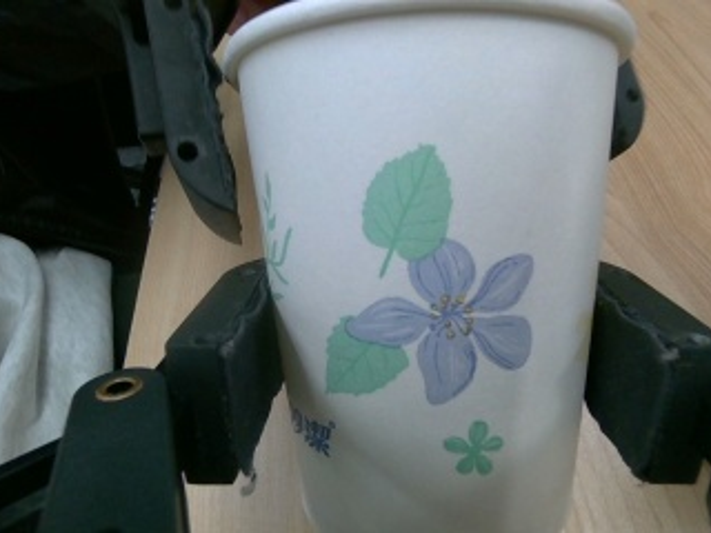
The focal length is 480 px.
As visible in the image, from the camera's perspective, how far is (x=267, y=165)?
0.241ft

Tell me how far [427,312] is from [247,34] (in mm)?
46

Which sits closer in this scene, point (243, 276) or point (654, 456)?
point (654, 456)

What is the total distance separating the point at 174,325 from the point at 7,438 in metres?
0.08

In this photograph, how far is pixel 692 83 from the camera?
26.3 cm

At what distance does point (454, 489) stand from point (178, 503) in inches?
1.63

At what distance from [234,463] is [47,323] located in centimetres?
25.9

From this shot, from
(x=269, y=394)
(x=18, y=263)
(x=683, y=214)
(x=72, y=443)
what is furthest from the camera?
(x=18, y=263)

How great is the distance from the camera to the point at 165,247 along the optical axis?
0.29 m

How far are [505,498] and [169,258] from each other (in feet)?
0.81

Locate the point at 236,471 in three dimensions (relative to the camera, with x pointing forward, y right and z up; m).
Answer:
(0.071, -0.017, -0.030)

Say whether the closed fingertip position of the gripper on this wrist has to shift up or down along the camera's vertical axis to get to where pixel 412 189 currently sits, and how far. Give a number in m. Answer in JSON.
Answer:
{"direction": "up", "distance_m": 0.018}

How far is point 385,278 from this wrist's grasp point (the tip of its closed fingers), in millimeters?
47

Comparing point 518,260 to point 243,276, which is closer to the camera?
point 518,260

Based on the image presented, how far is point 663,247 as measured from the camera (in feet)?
0.68

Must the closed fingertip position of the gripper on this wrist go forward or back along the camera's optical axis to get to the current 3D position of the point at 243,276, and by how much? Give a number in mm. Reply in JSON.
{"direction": "back", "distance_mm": 22}

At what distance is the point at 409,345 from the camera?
0.07 m

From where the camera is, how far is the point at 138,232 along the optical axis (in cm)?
39.0

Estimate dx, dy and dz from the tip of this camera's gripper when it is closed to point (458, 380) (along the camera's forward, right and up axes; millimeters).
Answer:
(-43, -1, -8)

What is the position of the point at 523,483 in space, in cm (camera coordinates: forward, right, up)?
(7.5, 2.7, -3.4)

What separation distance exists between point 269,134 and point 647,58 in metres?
0.31

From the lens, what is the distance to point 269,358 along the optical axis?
0.269 ft

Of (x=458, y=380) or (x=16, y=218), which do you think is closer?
(x=458, y=380)

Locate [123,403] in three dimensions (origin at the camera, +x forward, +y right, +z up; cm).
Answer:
(6.4, -3.0, -1.8)

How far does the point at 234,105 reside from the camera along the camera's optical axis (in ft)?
1.20

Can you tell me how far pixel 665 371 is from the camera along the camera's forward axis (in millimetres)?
63

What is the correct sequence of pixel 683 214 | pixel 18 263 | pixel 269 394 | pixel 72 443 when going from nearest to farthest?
pixel 72 443 → pixel 269 394 → pixel 683 214 → pixel 18 263
